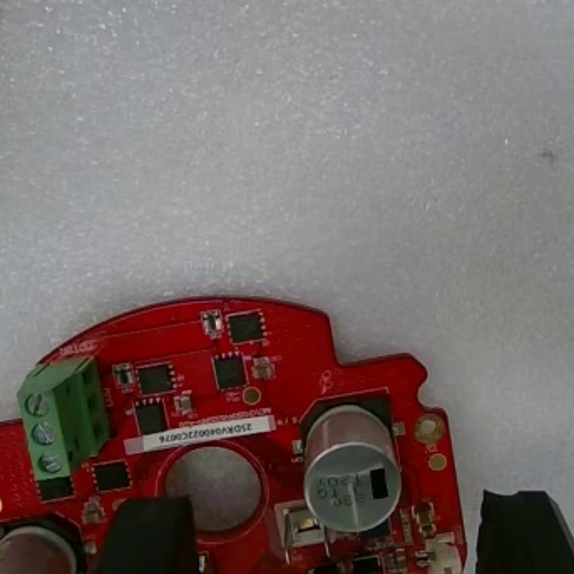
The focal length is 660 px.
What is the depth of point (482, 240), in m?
0.12
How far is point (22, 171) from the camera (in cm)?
11.2
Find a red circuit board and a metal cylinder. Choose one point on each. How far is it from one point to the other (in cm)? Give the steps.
Red circuit board: at (292, 360), depth ~ 12.0 cm
Metal cylinder: at (350, 467), depth ~ 10.7 cm
Offset in the image plane ~ 1.8 cm
Depth offset = 12.0 - 10.7 = 1.3 cm
Straight-line distance = sqrt(offset in the image plane**2 + depth offset**2) = sqrt(1.8**2 + 1.3**2) = 2.2 cm
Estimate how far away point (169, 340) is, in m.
0.12
